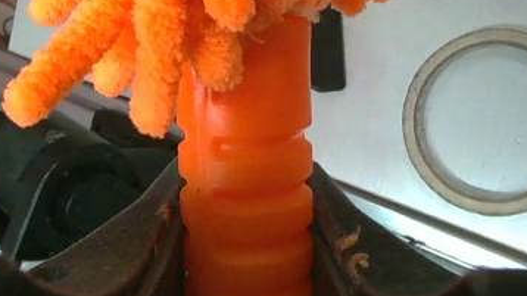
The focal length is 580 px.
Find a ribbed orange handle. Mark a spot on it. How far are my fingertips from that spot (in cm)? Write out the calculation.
Where the fingertips would meet: pixel (252, 171), depth: about 14.9 cm
Ribbed orange handle: pixel (246, 155), depth: about 9.7 cm
Forward = object depth - fingertip depth = 9.7 - 14.9 = -5.2 cm
Right of the fingertips: about 0.0 cm
Down from the fingertips: about -0.9 cm
Total distance = sqrt(forward^2 + right^2 + down^2) = sqrt((-5.2)^2 + 0.0^2 + (-0.9)^2) = 5.3 cm
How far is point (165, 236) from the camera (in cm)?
9.3
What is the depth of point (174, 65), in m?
0.082
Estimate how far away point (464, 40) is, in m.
0.302
